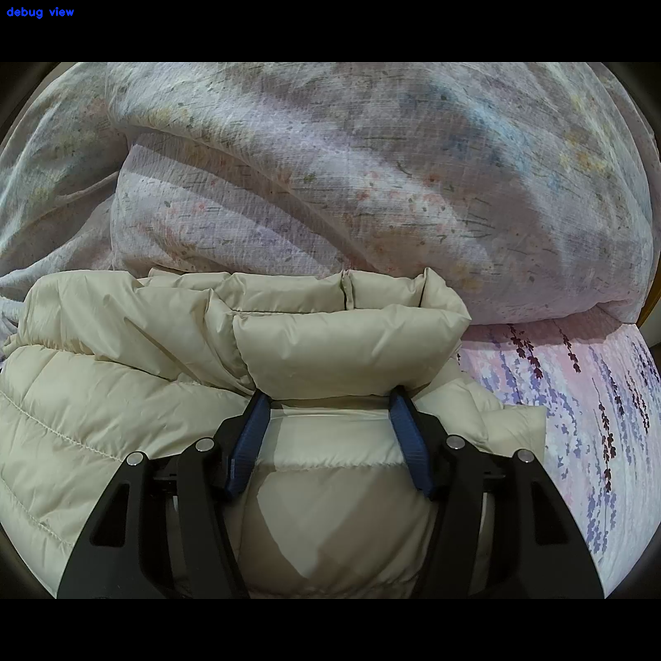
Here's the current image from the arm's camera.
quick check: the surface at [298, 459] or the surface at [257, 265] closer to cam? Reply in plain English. The surface at [298, 459] is the nearer one.
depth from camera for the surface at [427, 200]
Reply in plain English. Depth: 8.9 cm.
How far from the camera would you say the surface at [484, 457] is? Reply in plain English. 6.7 cm.
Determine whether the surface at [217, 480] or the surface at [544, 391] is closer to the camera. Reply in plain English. It looks like the surface at [217, 480] is nearer.
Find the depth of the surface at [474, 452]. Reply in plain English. The camera is 6.6 cm from the surface at [474, 452].
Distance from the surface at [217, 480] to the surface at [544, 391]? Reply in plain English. It comes to 18.4 cm.
